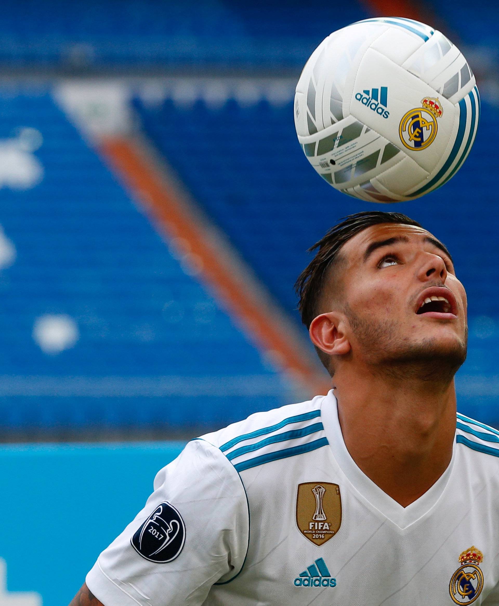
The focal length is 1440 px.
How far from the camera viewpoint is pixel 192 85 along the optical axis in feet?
55.8

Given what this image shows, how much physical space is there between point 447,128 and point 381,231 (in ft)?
1.28

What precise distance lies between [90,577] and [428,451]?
1098 mm

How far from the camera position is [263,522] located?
169 inches

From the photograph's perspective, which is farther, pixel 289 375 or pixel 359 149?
pixel 289 375

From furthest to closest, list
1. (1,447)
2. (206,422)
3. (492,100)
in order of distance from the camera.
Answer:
(492,100) > (206,422) > (1,447)

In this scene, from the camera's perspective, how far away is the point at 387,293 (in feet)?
14.4

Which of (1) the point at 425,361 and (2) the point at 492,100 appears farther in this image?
(2) the point at 492,100

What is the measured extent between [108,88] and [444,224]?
4.14 m

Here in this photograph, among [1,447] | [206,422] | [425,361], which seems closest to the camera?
[425,361]

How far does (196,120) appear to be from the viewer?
17.0 m

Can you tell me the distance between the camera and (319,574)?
4.34 m

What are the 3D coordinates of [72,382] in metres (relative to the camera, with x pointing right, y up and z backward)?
(-1.63, -0.73, -13.28)

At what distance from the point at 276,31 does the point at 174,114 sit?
1.69m

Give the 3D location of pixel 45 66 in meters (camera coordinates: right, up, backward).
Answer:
(-2.35, 2.73, -16.66)

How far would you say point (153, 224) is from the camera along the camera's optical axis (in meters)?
16.1

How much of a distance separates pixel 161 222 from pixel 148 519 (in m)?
11.9

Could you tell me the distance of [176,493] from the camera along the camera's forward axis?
4254mm

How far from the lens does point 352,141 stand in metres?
4.61

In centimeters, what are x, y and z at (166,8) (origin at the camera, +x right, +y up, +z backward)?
(-101, 357, -1752)

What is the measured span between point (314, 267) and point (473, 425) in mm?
776

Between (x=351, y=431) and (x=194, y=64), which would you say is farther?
(x=194, y=64)

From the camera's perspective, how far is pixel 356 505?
4.43 meters
